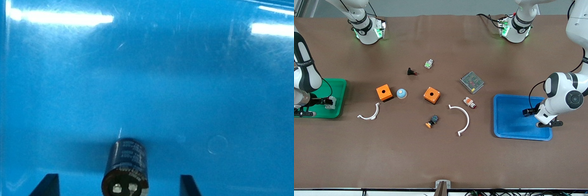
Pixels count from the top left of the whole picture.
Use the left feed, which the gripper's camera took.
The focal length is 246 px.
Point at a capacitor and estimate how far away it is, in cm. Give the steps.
Position in the image: (127, 171)
Endpoints: (104, 172), (147, 172)
Size in the image = 147 − 104 = 43 px
Physical size ≈ 2.8 cm
Distance from the camera = focal length × physical size ÷ size in the image = 246 × 2.8 ÷ 43 = 16.0 cm
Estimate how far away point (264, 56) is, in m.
0.176
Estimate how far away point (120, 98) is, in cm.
18.6
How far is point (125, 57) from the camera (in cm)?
17.8
